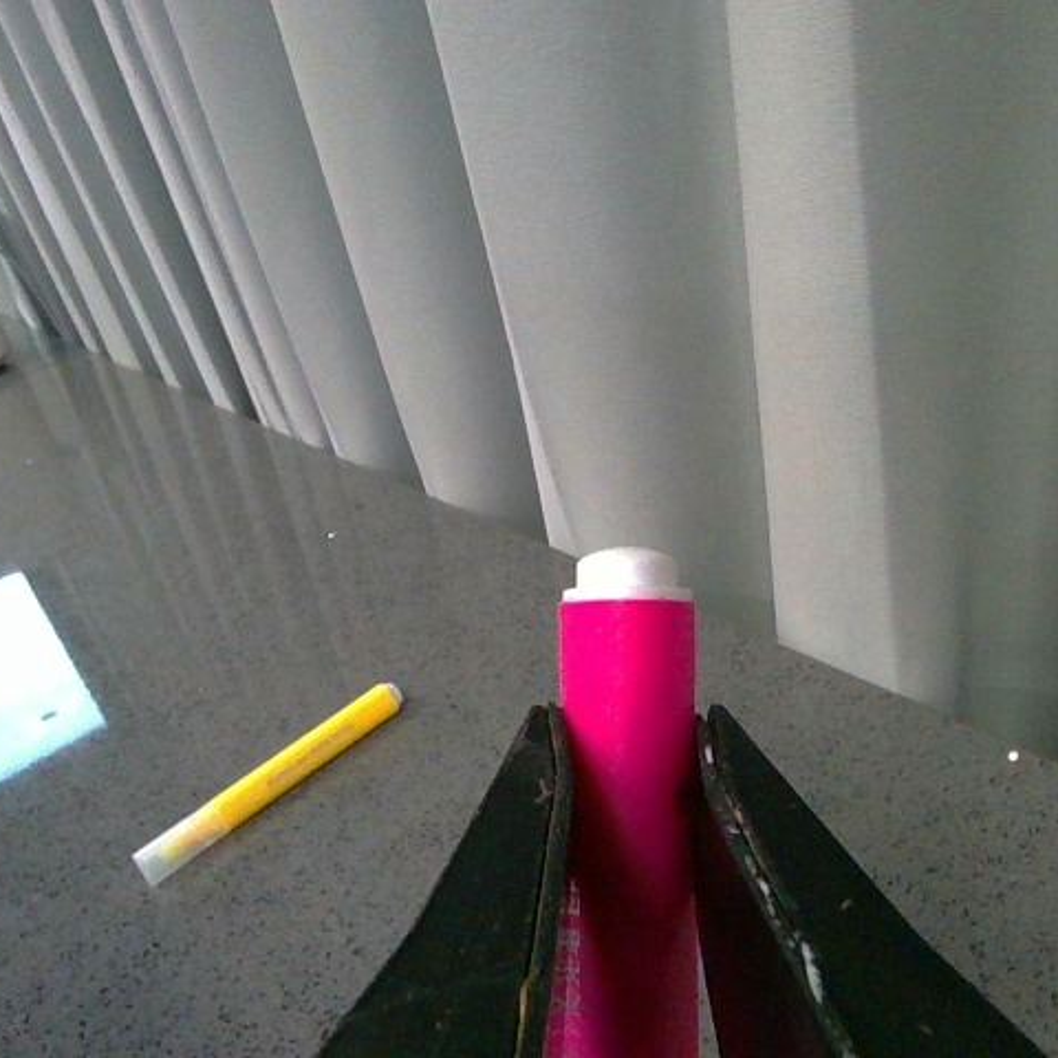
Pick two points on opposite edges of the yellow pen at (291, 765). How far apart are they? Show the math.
Actual span ~ 13.3 cm
Opposite edges: (142, 871), (398, 690)
Span in the image = sqrt((398 - 142)**2 + (871 - 690)**2) = 314 px
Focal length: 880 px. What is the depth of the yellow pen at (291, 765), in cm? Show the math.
Depth = focal length * actual span / span in the image = 880 * 13.3 / 314 = 37.3 cm
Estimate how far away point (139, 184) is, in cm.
81.0
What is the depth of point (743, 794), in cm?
8.0
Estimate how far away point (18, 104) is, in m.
0.995
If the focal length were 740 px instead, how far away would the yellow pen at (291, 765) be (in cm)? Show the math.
Depth = focal length * actual span / span in the image = 740 * 13.3 / 314 = 31.3 cm
